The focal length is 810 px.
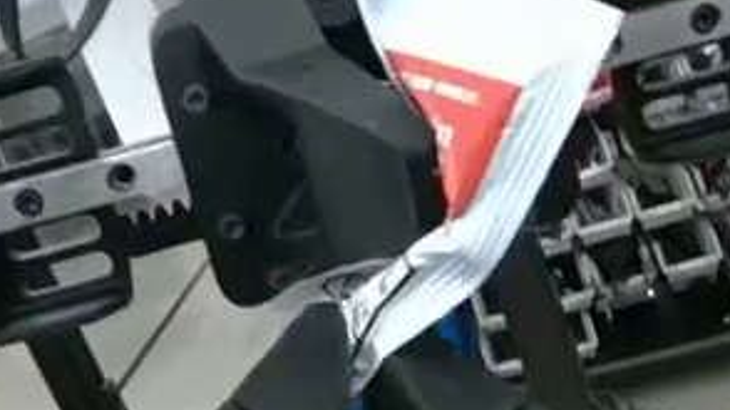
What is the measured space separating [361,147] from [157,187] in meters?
0.058

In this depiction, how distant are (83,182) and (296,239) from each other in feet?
0.148

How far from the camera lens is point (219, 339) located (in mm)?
3603

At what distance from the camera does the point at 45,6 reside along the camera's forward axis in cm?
501.2

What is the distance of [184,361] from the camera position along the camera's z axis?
11.595 feet

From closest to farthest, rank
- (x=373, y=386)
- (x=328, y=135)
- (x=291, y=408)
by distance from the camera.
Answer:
(x=291, y=408) → (x=373, y=386) → (x=328, y=135)

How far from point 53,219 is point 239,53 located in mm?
57

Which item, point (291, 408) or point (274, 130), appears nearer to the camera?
point (291, 408)

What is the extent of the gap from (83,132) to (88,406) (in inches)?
20.50

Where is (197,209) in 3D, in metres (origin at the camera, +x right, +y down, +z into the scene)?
(-0.029, 0.001, 0.135)

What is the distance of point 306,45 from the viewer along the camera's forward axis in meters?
0.127

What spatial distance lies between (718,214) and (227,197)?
2.292 meters

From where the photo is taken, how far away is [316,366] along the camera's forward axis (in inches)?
3.22

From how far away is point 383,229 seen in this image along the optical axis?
108 mm

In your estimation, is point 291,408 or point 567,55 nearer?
point 291,408

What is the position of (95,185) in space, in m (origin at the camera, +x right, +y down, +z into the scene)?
(-0.052, -0.004, 0.149)

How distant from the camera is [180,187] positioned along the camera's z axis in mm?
154

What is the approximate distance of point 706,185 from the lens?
220.6 cm

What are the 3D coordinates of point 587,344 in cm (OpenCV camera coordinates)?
(60.0, 38.2, 230.1)

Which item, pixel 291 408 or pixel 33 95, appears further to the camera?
pixel 33 95

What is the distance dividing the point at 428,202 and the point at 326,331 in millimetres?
22

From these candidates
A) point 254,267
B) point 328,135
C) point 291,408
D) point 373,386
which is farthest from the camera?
point 254,267

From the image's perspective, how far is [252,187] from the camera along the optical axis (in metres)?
0.136
